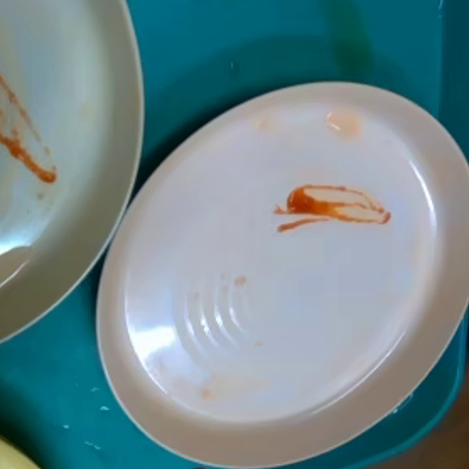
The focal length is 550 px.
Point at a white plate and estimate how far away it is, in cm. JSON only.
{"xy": [277, 316], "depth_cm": 26.3}
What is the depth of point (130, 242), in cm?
21.8
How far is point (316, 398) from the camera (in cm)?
29.5
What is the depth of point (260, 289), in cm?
25.4
